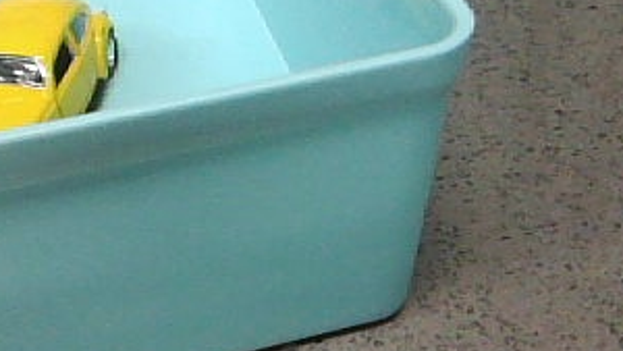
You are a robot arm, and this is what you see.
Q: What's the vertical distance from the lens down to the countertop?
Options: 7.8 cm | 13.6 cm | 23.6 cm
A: 23.6 cm
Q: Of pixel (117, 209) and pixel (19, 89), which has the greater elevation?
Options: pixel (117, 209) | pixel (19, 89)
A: pixel (117, 209)
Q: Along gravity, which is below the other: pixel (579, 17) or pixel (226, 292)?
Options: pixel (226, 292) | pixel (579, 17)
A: pixel (579, 17)
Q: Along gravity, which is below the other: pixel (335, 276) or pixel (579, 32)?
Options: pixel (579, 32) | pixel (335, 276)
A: pixel (579, 32)
